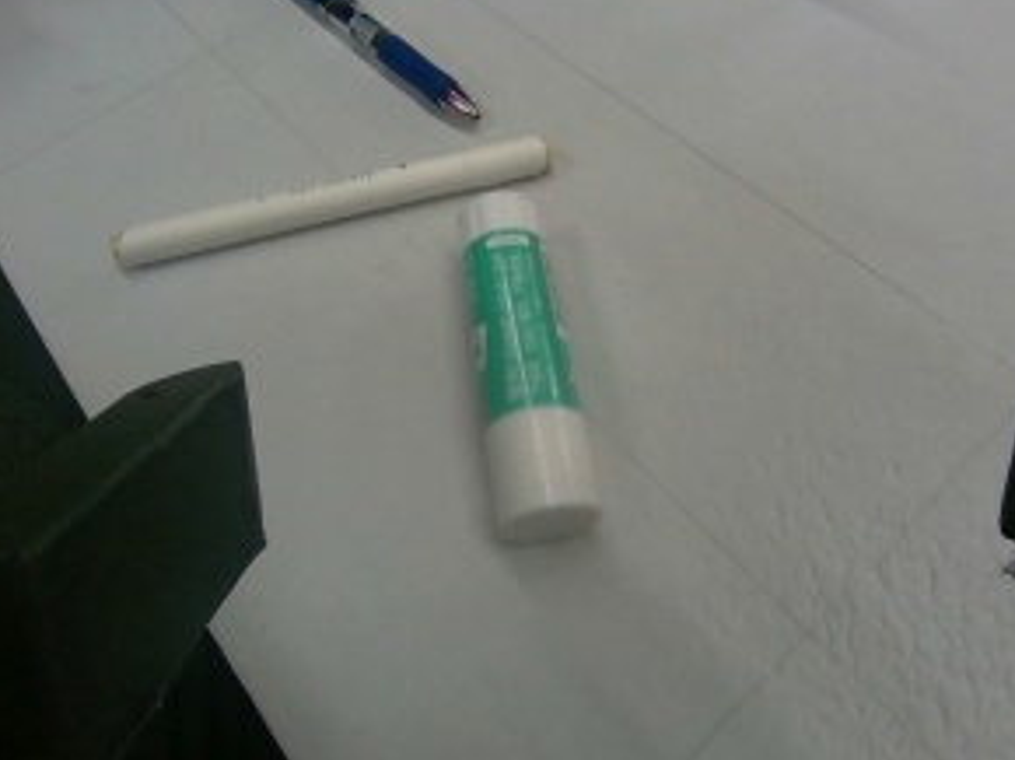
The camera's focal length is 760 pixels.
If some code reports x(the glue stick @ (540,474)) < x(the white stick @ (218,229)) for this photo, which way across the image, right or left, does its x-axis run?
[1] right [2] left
2
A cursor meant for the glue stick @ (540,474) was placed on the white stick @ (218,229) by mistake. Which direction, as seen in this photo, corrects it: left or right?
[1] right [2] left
1
